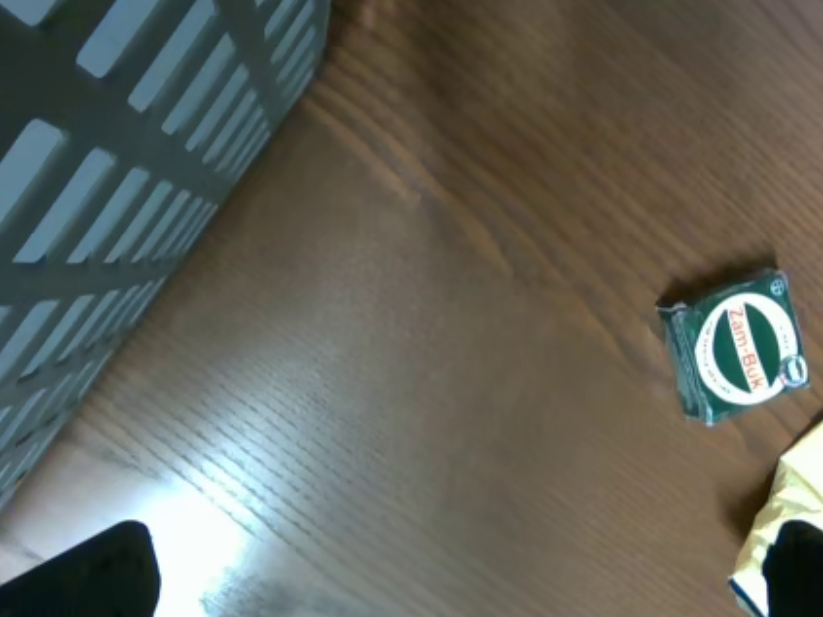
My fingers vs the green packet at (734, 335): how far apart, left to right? right: 0.139 metres
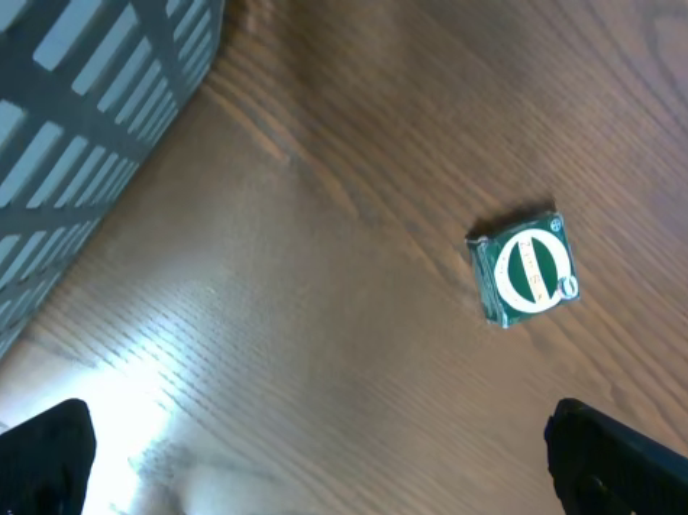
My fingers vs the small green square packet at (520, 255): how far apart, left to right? right: 0.137 metres
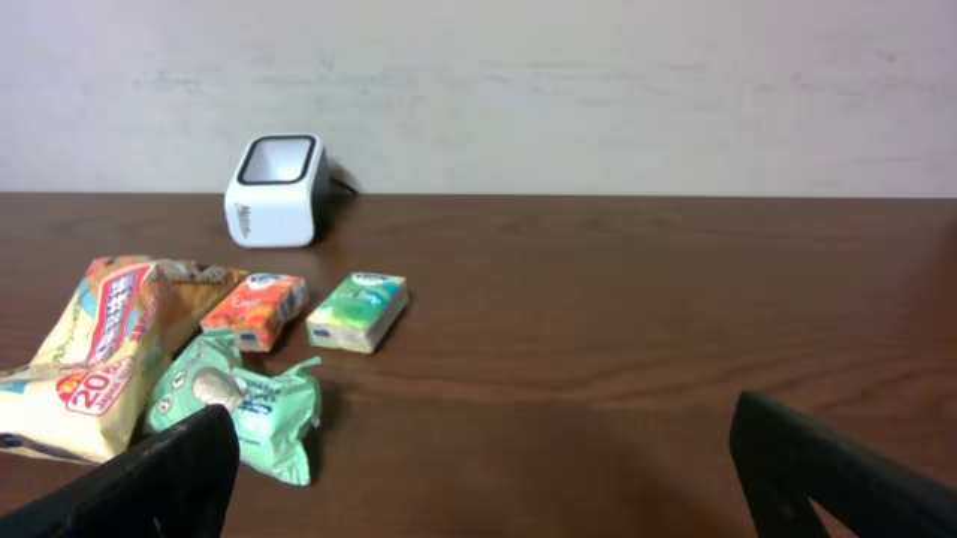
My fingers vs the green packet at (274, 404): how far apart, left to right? left: 0.110 metres
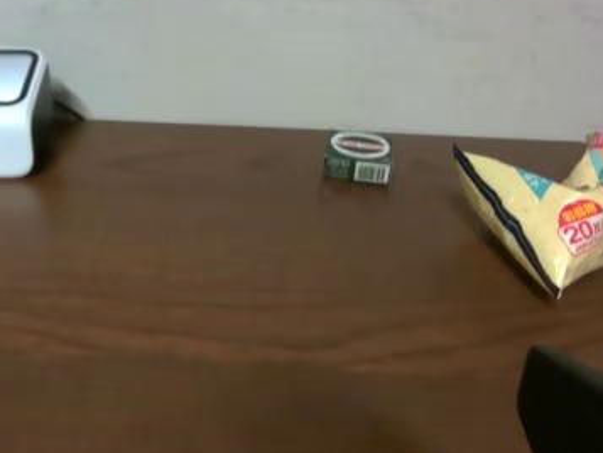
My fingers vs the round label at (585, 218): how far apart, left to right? right: 0.238 metres
